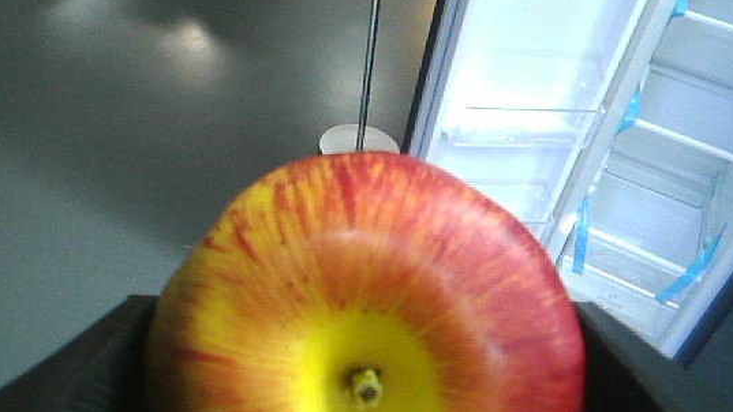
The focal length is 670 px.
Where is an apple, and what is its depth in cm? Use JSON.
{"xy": [365, 358], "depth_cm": 9.6}
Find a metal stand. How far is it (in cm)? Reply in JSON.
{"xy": [347, 138], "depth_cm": 230.6}
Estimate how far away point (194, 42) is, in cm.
272.1
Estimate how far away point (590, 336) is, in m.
0.104
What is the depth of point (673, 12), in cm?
131.1
